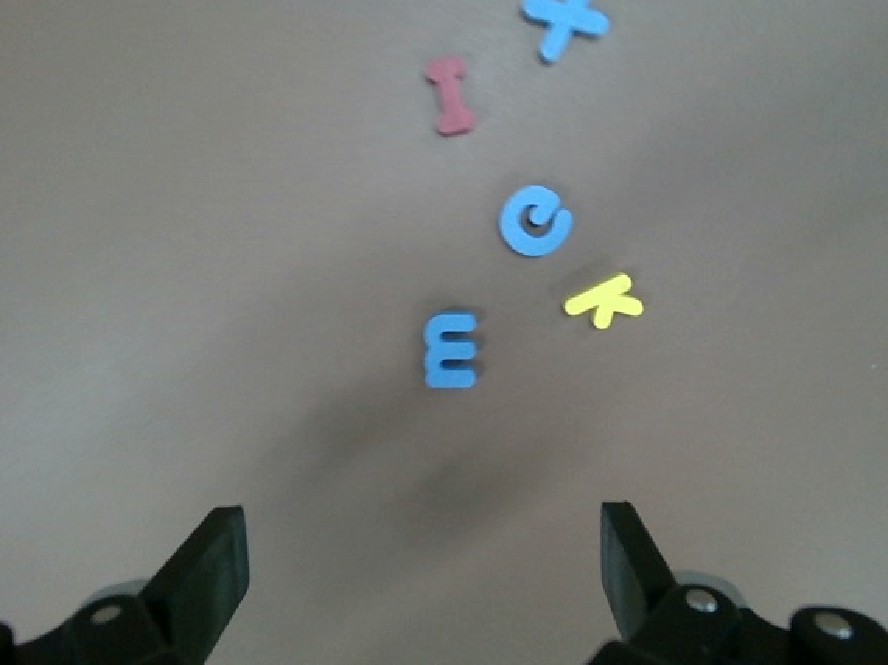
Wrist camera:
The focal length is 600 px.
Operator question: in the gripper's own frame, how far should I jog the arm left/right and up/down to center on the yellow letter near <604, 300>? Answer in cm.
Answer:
7.8 right, 4.3 up
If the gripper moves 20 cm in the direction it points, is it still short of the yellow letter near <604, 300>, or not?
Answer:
no
